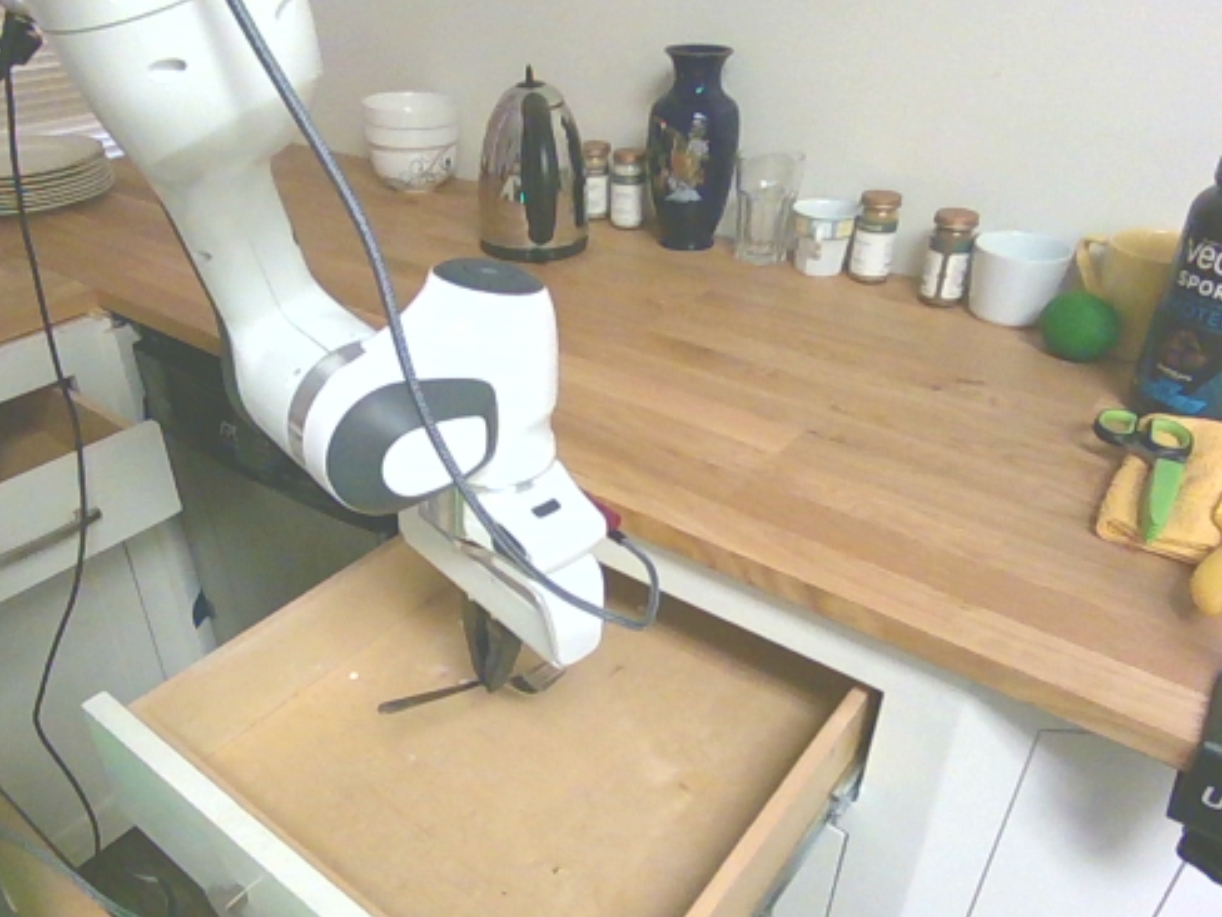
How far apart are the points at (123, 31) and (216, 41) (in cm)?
3.4
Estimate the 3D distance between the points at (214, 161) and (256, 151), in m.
0.02
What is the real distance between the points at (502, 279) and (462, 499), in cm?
14.7
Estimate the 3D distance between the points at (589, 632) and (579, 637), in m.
0.009
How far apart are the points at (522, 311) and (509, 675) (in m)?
0.32
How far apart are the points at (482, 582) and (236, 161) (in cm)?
35.7
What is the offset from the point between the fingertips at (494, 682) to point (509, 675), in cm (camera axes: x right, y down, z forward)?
1.2, -0.8, -0.9
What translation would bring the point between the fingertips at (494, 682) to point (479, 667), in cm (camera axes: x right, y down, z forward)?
-1.1, -1.4, -1.2
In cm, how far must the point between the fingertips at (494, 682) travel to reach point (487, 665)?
3.1
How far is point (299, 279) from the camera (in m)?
0.60
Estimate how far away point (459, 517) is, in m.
0.65
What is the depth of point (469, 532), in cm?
64.8
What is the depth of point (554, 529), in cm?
62.9
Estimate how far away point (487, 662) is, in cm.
75.8
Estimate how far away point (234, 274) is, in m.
0.57
